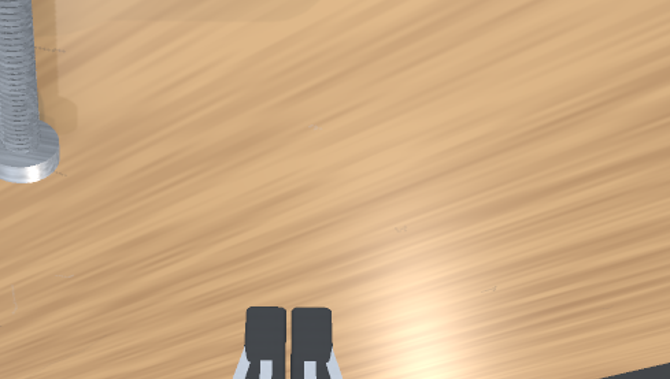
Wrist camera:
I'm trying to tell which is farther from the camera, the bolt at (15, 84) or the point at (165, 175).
the point at (165, 175)
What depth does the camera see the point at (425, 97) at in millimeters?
181 millimetres
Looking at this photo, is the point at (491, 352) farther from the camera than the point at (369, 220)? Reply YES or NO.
YES
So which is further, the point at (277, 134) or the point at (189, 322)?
the point at (189, 322)
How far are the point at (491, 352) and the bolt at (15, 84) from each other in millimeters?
205 millimetres
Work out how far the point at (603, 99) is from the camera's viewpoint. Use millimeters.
184 millimetres
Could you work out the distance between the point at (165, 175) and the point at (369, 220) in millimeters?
65 millimetres
